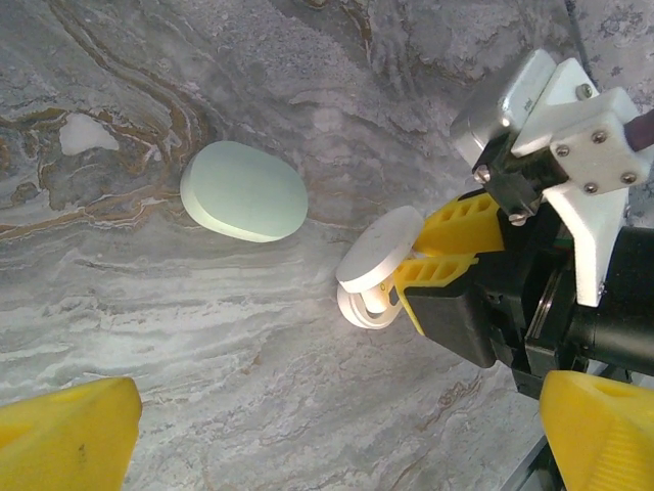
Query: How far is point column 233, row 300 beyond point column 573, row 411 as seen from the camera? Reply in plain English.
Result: Depth difference is 116 millimetres.
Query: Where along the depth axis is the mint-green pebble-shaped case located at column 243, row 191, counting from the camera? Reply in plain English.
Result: The camera is 180 millimetres from the mint-green pebble-shaped case located at column 243, row 191.
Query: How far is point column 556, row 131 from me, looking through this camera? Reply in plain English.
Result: Estimated at 106 millimetres.
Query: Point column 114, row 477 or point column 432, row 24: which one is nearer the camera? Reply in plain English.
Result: Point column 114, row 477, it seems.
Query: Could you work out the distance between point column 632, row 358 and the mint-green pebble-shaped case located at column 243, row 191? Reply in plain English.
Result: About 165 millimetres apart.
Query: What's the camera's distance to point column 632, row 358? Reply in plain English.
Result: I'd estimate 142 millimetres.
